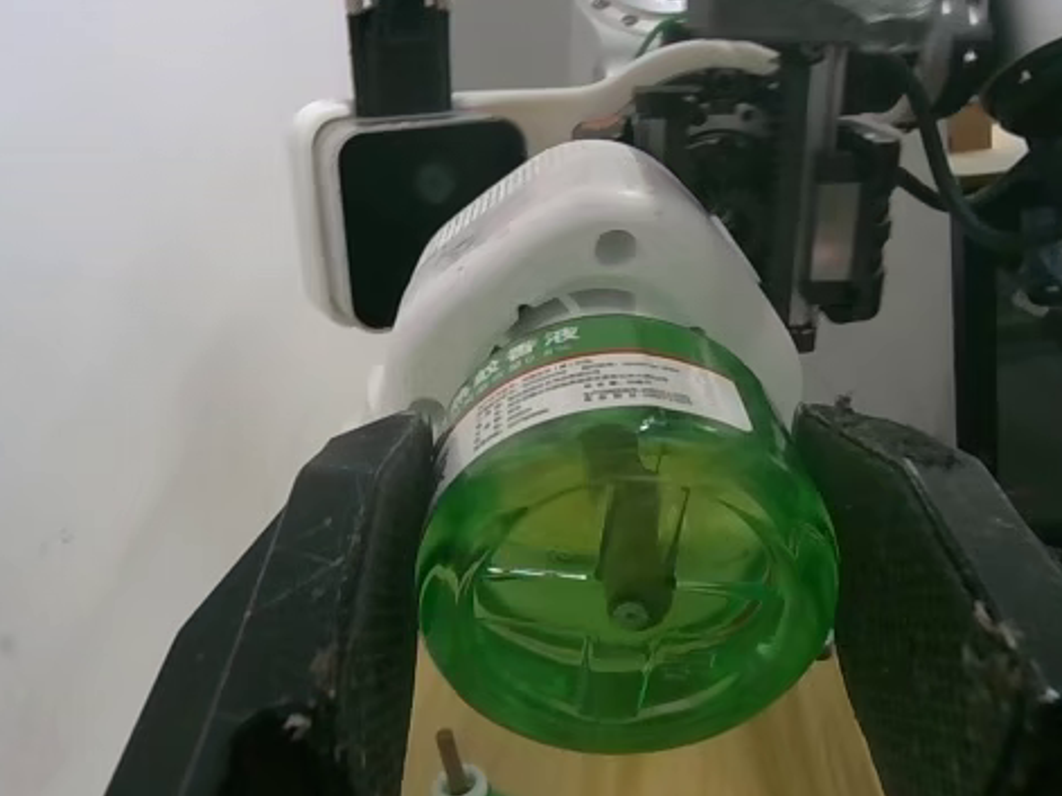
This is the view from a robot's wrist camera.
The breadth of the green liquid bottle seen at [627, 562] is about 4cm.
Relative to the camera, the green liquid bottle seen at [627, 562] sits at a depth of 9cm.
